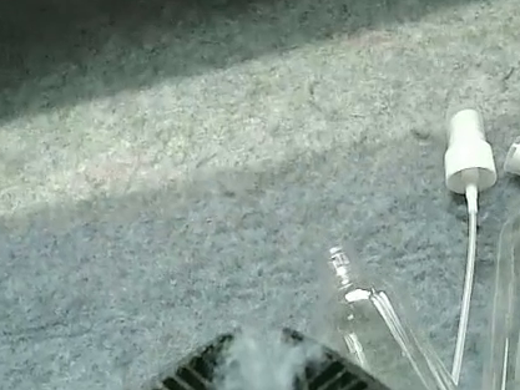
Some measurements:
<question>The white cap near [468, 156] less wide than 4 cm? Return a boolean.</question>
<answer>True</answer>
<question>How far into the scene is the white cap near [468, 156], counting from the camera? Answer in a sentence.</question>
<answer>From the viewpoint of this photo, the white cap near [468, 156] is 26.2 cm away.</answer>
